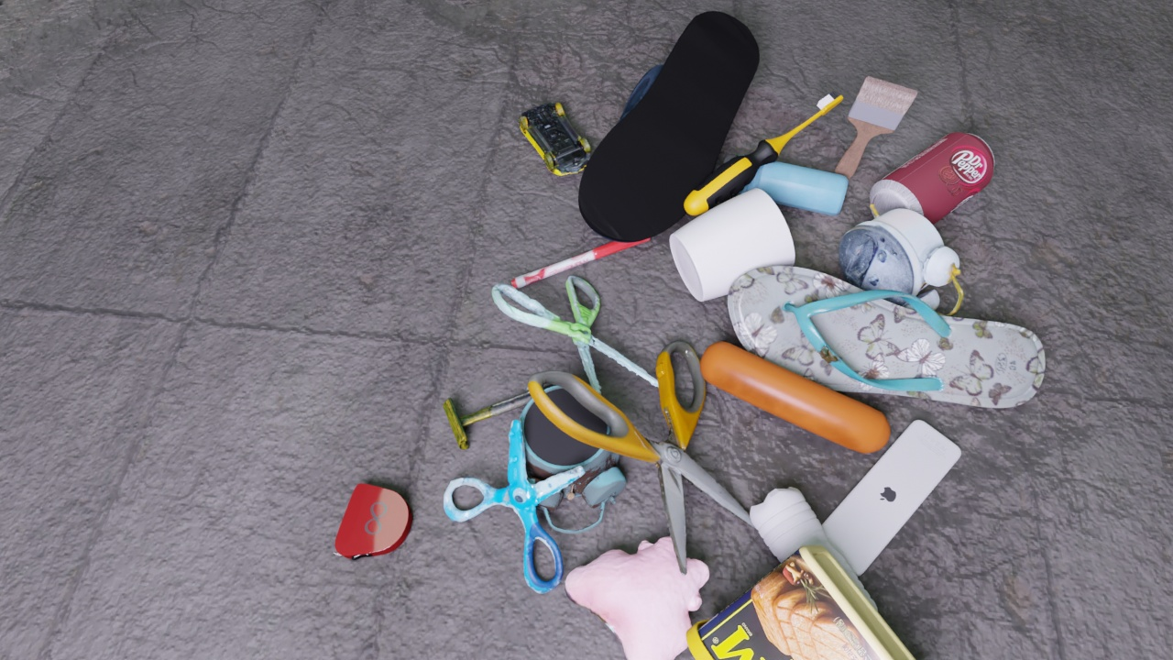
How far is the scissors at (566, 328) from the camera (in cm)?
72.3
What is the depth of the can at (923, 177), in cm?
80.4
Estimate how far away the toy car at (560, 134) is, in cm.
87.6
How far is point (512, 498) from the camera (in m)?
0.645
